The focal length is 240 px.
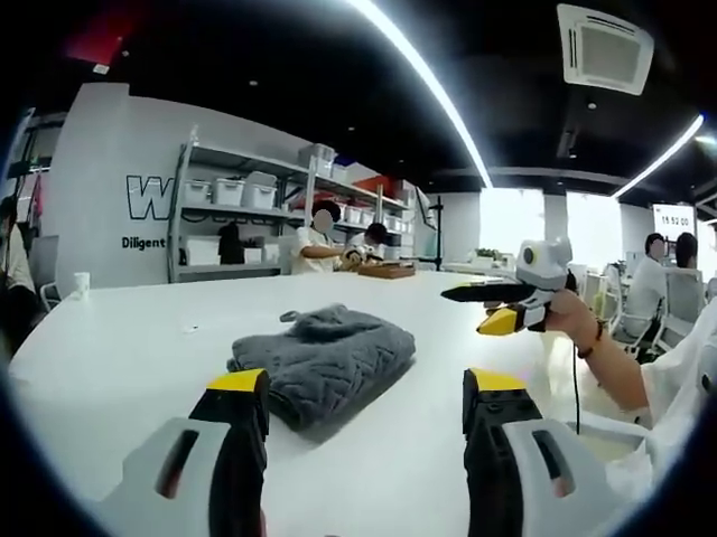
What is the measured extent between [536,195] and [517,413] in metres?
5.92

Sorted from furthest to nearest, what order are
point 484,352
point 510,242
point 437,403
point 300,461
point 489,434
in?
point 510,242 > point 484,352 > point 437,403 > point 300,461 > point 489,434

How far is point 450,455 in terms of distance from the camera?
144 millimetres

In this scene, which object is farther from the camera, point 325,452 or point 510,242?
point 510,242

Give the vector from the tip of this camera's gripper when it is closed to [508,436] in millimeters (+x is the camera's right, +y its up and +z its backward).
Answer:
(48, -2, 74)

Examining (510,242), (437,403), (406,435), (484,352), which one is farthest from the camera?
(510,242)

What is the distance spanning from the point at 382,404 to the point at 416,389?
5.6 cm

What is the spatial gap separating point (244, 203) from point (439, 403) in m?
1.91

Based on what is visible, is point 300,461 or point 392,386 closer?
point 300,461

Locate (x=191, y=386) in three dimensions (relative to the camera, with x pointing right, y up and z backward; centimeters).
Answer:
(-22.6, -15.4, -22.1)

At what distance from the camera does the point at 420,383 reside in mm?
289

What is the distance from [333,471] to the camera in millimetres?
133

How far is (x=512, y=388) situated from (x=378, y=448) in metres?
0.15

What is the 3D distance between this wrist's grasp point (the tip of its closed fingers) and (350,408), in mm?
149

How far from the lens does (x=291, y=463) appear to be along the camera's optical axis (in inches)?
5.40

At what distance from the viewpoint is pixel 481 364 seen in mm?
329

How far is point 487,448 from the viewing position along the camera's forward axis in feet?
0.17

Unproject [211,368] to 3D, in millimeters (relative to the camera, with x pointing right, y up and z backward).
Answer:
(-233, -152, -285)

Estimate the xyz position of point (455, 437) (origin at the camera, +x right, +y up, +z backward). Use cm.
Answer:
(8.6, -15.7, -16.7)

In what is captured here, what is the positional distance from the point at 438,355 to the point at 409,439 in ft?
0.75

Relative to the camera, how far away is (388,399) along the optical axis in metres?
0.25

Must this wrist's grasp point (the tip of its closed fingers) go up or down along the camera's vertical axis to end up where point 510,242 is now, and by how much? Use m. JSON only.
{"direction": "up", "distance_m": 0.663}

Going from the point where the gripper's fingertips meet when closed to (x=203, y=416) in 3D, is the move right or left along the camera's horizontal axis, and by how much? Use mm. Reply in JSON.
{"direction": "left", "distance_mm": 54}

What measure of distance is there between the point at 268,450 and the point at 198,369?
0.684ft

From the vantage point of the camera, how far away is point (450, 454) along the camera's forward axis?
0.478ft

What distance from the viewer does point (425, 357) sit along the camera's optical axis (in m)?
0.38

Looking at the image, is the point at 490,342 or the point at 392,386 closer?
the point at 392,386
